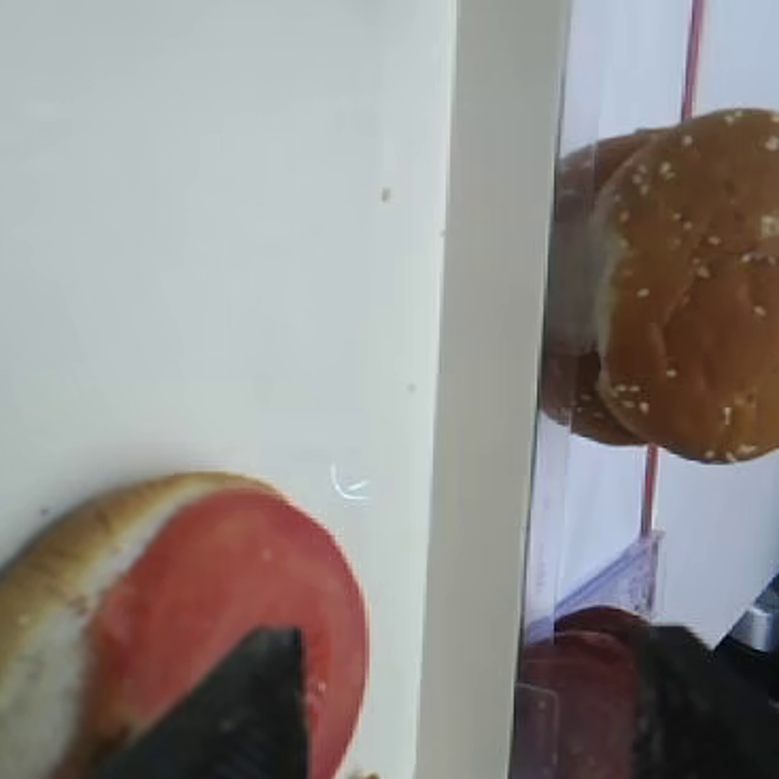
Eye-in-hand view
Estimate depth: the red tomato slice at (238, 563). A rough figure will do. 17 cm
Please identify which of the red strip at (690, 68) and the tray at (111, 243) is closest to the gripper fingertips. the tray
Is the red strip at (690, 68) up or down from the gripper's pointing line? up
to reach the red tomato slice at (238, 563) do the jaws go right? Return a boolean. false
